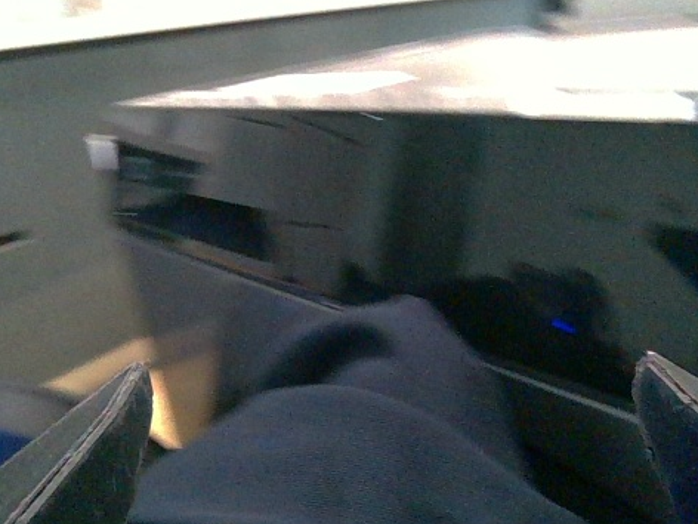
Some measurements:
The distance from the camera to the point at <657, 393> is 0.10 m.
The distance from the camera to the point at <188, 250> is 0.39 m.
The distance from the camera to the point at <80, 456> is 0.08 m.
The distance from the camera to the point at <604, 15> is 0.69 m.
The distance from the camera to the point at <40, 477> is 0.07 m.
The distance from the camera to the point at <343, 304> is 0.29 m.
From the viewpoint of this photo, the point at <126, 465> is 0.09 m away.
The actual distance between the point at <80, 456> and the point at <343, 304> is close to 0.21 m.
